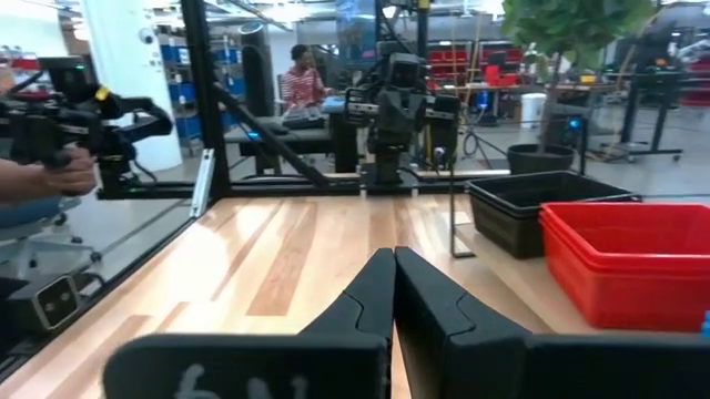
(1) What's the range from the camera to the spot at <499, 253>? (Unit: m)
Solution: ~0.406 metres
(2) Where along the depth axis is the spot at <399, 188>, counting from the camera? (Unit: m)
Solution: ~0.773 metres
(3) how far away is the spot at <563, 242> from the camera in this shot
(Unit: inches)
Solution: ~11.4 inches
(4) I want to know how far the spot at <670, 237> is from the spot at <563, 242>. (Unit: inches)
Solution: ~5.5 inches
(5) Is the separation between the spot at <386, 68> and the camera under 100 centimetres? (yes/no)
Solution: yes
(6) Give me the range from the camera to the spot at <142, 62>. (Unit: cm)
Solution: ~311.8 centimetres
